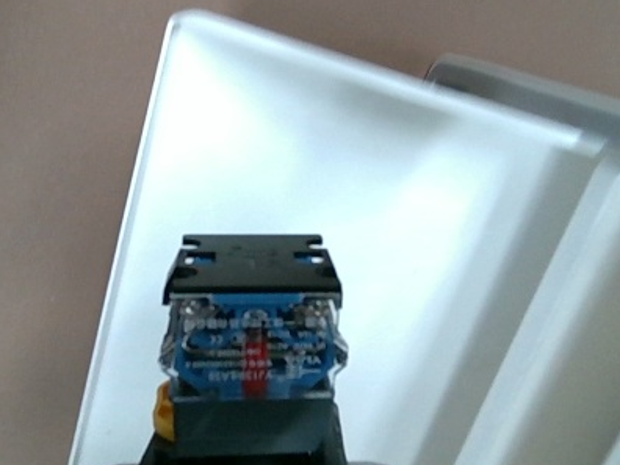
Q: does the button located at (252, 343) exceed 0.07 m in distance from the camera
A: Yes.
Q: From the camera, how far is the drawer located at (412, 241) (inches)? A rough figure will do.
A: It's about 12 in away.
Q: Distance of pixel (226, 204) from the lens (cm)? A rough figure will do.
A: I'd say 27 cm.
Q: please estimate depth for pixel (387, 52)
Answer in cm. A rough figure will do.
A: Roughly 33 cm.
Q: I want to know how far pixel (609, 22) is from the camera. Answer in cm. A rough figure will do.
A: It's about 35 cm away.
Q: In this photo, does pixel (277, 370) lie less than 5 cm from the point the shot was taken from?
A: No.
